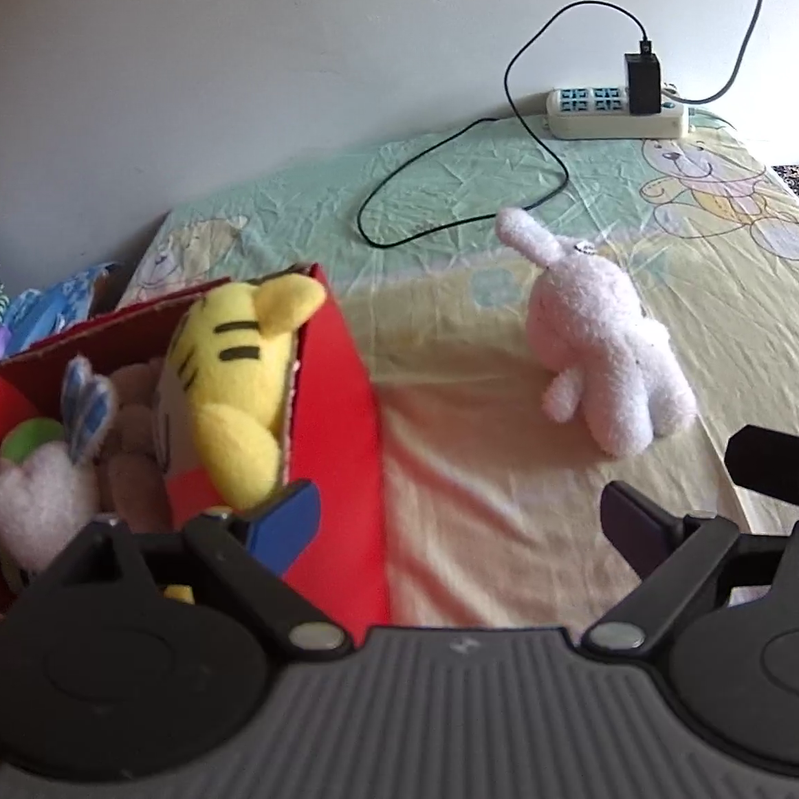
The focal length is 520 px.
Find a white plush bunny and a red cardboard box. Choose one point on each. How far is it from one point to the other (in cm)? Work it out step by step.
White plush bunny: at (588, 329), depth ≈ 28.7 cm
Red cardboard box: at (333, 425), depth ≈ 23.8 cm
Gap across the image ≈ 14.2 cm
Depth gap = 28.7 − 23.8 = 4.9 cm
Total distance = √(gap across the image² + depth gap²) = √(14.2² + 4.9²) = 15.0 cm
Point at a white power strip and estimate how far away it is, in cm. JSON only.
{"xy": [581, 114], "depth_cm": 52.5}
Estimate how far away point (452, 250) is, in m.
0.446
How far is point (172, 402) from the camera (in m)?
0.190
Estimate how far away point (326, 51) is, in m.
0.510
